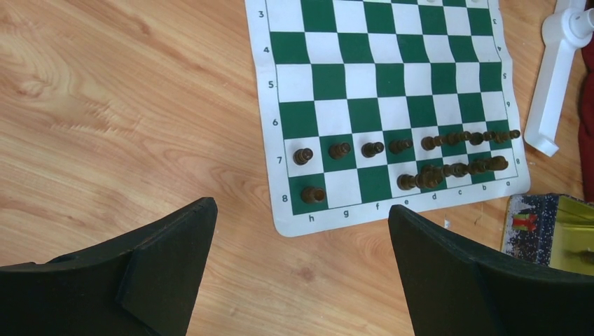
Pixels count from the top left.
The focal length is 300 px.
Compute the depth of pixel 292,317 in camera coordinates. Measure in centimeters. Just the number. 28
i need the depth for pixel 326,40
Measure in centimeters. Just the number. 32
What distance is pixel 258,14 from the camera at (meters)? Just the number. 0.30
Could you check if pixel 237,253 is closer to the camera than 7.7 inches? No
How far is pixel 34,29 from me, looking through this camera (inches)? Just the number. 10
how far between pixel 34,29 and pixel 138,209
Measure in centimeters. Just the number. 17
